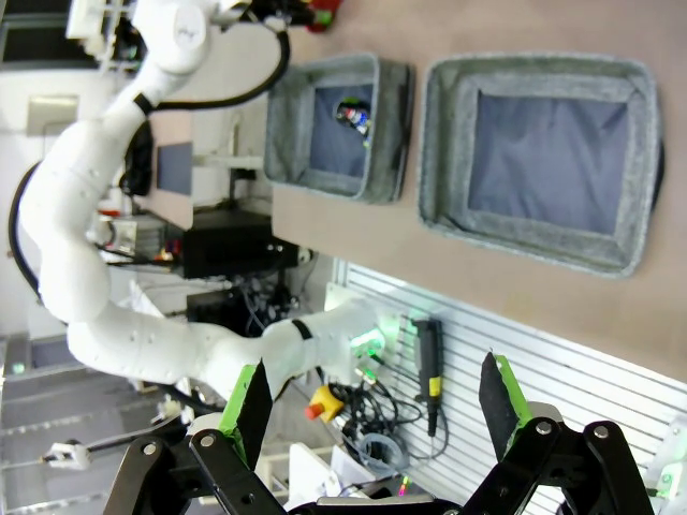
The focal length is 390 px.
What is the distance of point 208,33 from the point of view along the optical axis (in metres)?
0.51

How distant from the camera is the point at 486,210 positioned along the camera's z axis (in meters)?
0.50

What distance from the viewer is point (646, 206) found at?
0.29 meters

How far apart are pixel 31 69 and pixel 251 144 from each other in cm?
465.2

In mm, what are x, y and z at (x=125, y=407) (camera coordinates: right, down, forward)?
(-2503, 1623, 3903)

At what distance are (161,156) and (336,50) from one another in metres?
1.56

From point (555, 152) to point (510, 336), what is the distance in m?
0.35

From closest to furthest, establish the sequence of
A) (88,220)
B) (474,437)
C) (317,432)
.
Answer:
(88,220) < (474,437) < (317,432)

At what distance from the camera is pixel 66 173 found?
0.40m

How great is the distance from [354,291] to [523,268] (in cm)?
50.4

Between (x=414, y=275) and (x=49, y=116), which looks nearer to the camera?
(x=414, y=275)

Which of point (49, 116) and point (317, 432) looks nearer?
point (317, 432)

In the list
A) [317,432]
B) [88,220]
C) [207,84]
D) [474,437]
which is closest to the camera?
[88,220]

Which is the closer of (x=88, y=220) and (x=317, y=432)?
(x=88, y=220)

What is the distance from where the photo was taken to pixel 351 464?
1004mm

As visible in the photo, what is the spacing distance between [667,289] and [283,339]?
2.088ft

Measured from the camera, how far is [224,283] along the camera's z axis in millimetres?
2903

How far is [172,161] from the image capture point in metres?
1.77

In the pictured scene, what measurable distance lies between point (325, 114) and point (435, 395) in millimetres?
593

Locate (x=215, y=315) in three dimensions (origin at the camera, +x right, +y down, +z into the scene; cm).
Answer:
(-91.5, 35.5, 276.5)

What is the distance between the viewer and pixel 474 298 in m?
0.54

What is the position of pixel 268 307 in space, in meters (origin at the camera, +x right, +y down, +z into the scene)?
(-0.504, 0.281, 2.725)

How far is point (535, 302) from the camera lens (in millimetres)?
467
